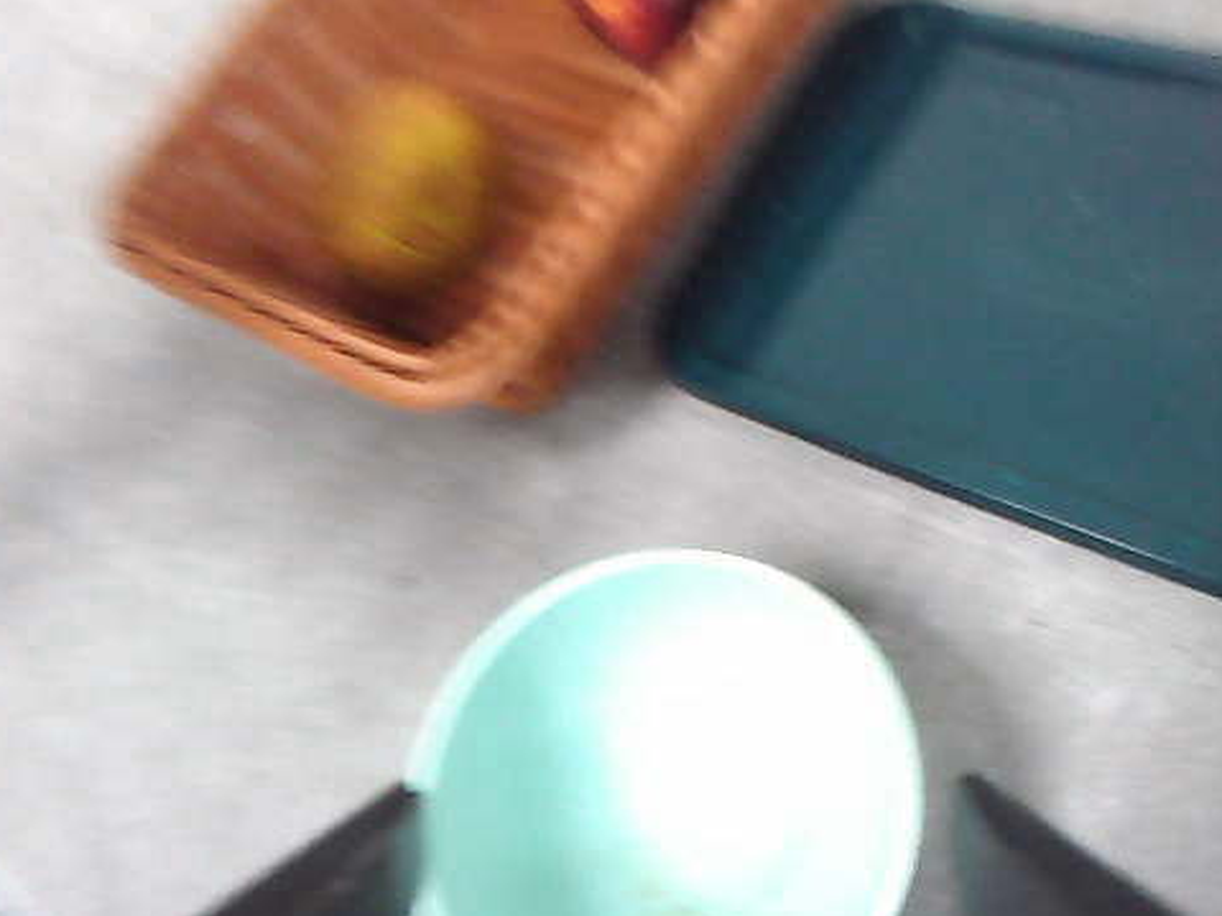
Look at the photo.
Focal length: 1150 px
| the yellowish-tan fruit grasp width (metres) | 0.05 |
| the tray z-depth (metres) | 0.33 |
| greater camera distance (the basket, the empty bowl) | basket |
